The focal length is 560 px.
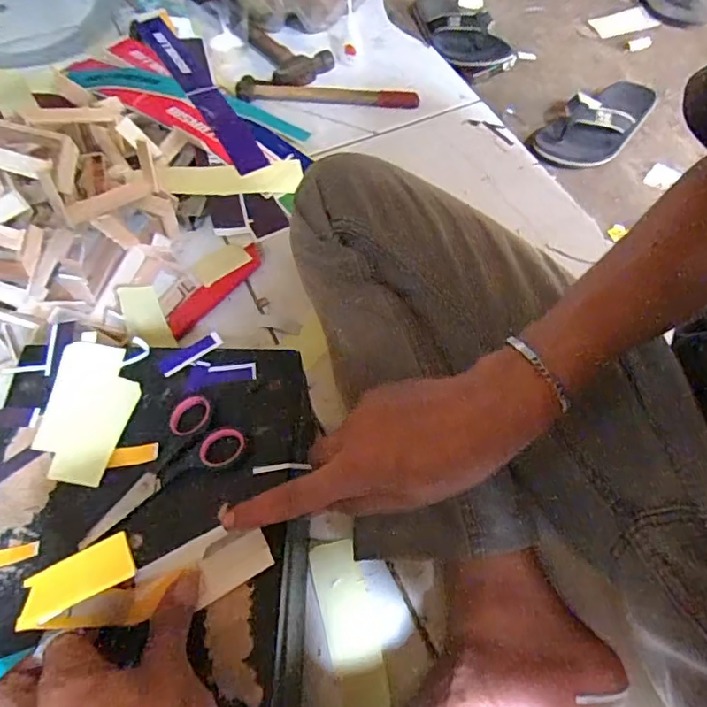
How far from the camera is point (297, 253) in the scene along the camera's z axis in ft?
1.632

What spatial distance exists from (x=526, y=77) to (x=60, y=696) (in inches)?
42.12

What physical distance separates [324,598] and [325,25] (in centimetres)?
75.2

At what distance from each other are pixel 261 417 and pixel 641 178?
770mm

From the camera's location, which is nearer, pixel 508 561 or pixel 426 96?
pixel 508 561

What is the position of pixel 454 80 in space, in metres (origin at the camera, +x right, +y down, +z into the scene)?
(0.139, -0.374, 0.778)

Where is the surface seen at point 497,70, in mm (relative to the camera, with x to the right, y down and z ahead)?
(251, -489, 978)

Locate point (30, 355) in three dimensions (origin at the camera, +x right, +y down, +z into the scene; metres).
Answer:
(-0.233, 0.002, 0.418)

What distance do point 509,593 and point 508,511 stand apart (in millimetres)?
59

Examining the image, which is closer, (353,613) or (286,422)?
(286,422)

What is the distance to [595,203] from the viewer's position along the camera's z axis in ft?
2.744

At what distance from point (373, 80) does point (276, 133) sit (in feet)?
0.570

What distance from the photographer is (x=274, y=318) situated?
58.6cm

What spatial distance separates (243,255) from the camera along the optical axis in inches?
24.20

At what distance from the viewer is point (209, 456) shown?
0.375 metres

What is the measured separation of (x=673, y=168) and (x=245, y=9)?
69.1 cm

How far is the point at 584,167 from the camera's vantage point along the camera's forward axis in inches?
33.64

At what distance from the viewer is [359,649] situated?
1.443ft

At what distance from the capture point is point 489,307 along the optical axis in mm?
474

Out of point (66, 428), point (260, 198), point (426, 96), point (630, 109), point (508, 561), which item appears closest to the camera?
point (66, 428)

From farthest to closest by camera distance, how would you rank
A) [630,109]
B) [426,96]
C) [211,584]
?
1. [630,109]
2. [426,96]
3. [211,584]

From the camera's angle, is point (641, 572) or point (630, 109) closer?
point (641, 572)

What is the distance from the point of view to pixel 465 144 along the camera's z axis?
735 millimetres
